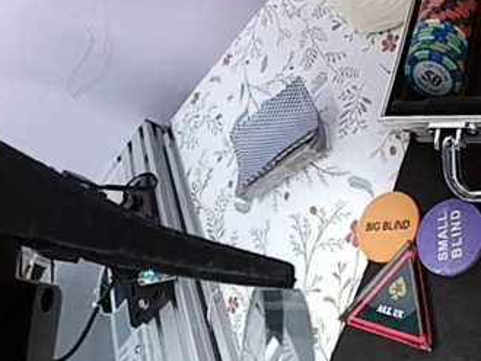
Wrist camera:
- the orange button seen at <389, 220> real width: 0.046m
- depth to the red-edged triangle seen at <389, 310>: 0.288m
